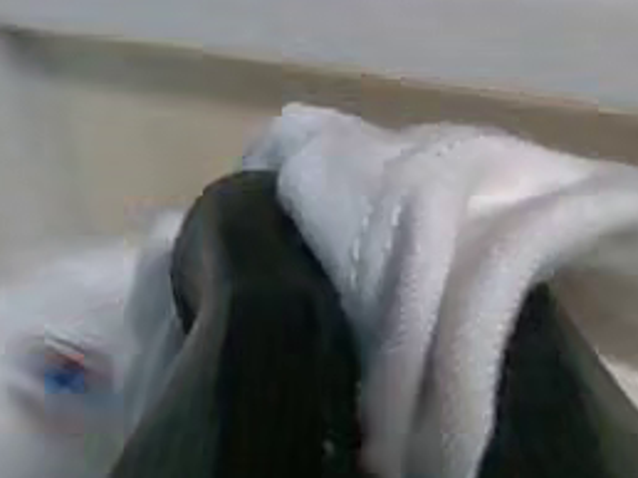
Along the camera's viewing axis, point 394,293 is 6.8 centimetres out.
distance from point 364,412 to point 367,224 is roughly 1.4 centimetres
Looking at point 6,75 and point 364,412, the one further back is point 6,75.
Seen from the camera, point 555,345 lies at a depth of 6.6 centimetres.
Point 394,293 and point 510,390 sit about 1.0 centimetres from each other.
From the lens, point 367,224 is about 7.3 centimetres away.
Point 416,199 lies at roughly 7.2 centimetres from the camera.
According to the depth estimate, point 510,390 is 6.4 centimetres from the camera.
